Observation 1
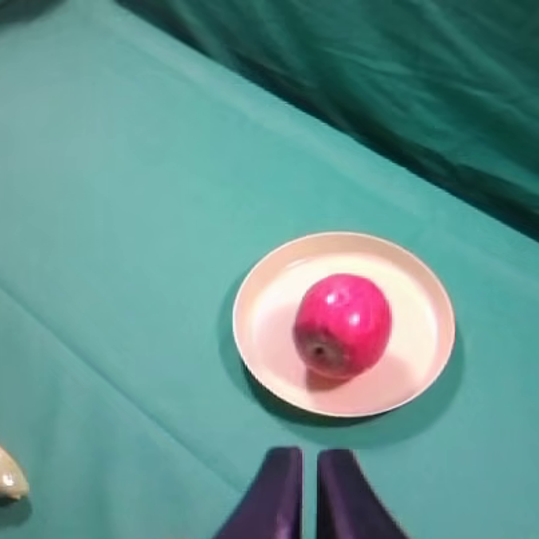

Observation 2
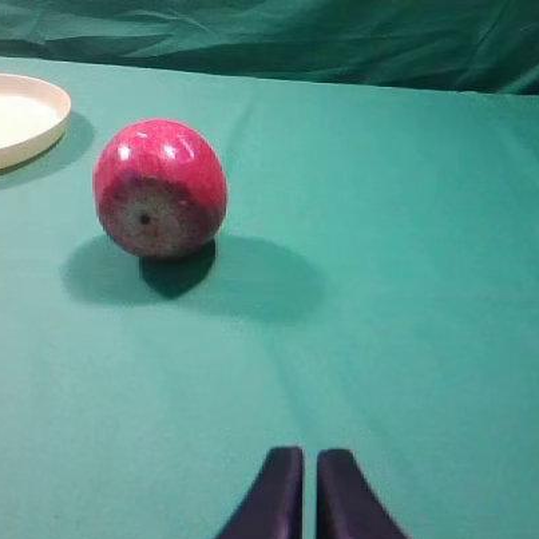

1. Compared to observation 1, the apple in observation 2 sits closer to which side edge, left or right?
left
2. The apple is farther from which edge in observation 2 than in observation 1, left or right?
right
